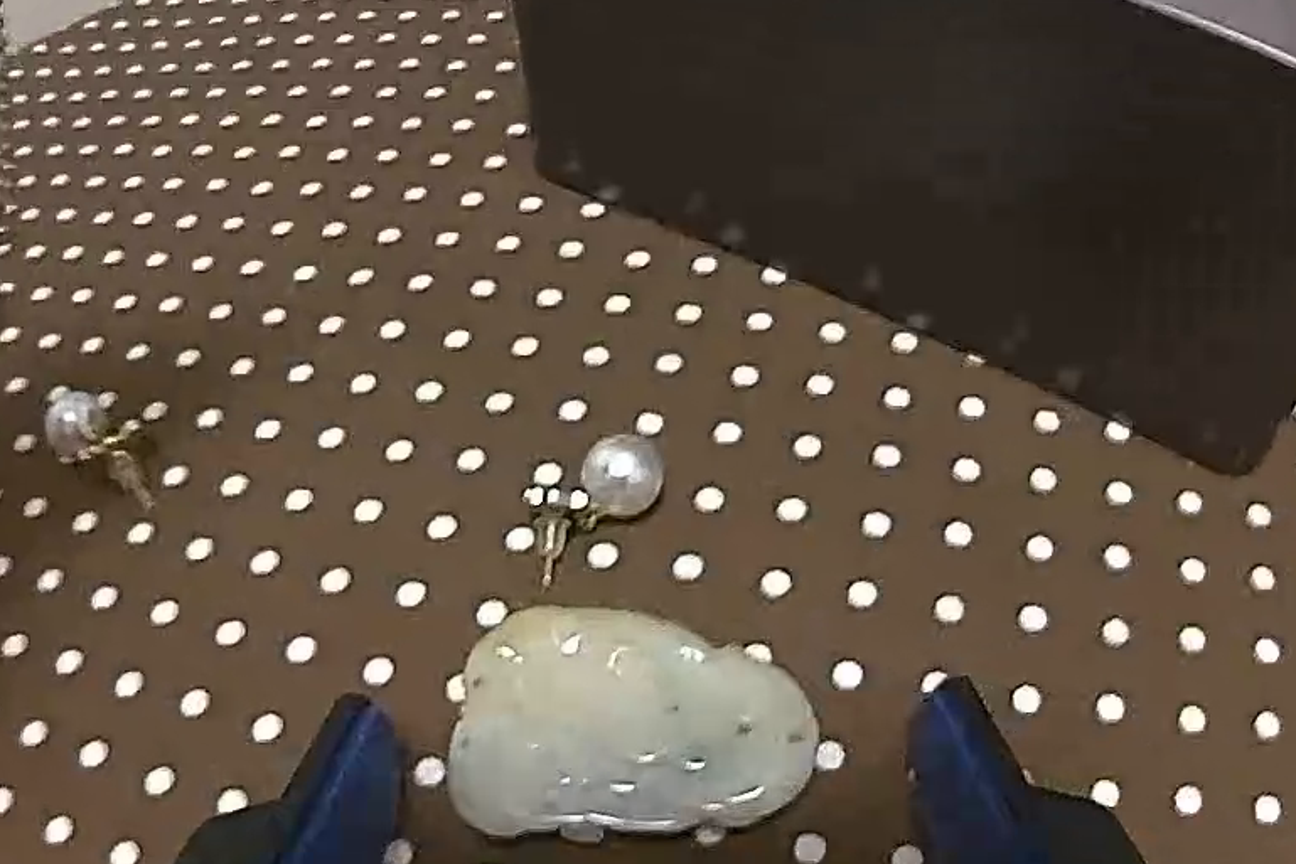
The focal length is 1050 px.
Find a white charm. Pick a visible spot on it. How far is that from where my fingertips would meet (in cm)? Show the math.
Where the fingertips would meet: at (653, 755), depth ~ 12.9 cm
White charm: at (602, 723), depth ~ 12.1 cm
Forward = object depth - fingertip depth = 12.1 - 12.9 = -0.8 cm
Right of the fingertips ~ -0.6 cm
Down from the fingertips ~ -0.6 cm
Distance = sqrt(forward**2 + right**2 + down**2) = sqrt((-0.8)**2 + (-0.6)**2 + (-0.6)**2) = 1.2 cm
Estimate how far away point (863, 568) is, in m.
0.141
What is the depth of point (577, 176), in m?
0.191
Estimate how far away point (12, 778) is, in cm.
12.6
